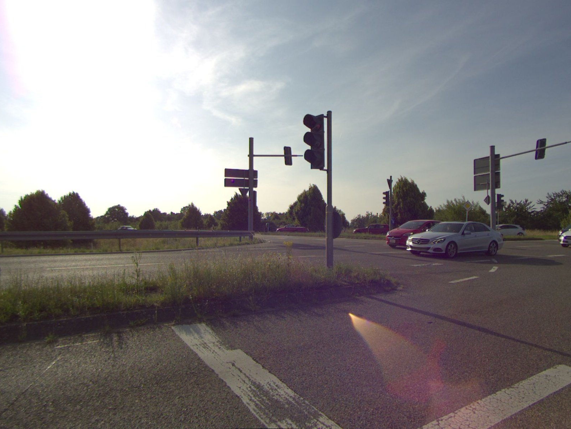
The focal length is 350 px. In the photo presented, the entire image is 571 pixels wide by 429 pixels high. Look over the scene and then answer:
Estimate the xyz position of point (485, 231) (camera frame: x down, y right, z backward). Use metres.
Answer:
(0.70, 8.78, -15.91)

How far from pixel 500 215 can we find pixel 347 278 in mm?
74496

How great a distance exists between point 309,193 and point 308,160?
4877 cm

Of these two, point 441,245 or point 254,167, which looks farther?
point 254,167

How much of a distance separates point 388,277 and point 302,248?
7.61 meters

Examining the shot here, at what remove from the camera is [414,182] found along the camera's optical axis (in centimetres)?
4801

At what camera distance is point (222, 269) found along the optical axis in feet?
19.7

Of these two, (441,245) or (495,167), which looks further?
(495,167)

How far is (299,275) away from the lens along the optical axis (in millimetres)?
6991

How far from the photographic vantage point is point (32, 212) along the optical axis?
36143 mm

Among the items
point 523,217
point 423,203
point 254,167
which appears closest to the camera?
point 254,167

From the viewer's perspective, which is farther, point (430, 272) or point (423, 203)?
point (423, 203)

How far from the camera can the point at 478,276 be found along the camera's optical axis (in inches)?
365

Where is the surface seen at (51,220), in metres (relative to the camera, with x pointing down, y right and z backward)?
(0.63, -25.27, -36.62)

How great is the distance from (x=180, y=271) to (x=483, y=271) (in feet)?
27.7

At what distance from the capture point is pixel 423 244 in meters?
15.3

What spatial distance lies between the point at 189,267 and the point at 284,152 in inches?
864

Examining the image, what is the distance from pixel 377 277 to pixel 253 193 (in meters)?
19.0

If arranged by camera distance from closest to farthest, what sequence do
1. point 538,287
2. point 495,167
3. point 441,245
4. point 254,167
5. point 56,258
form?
point 538,287, point 56,258, point 441,245, point 254,167, point 495,167

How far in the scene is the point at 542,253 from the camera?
15905 mm

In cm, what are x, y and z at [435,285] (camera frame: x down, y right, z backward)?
(149, 327, -787)

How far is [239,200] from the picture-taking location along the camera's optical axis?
65974 mm

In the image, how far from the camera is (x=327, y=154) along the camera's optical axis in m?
7.96
